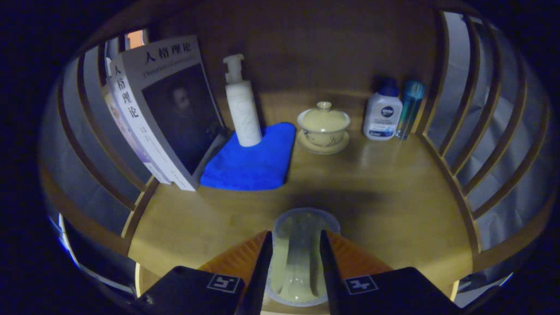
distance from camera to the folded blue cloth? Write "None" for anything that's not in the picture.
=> 27.0 centimeters.
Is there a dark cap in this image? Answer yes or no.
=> Yes.
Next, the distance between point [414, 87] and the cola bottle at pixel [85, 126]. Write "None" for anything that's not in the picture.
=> None
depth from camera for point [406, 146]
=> 27.1 centimeters.
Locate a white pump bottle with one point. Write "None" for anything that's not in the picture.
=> [242, 106]
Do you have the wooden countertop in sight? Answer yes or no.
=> Yes.
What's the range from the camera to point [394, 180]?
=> 21.8 centimeters.
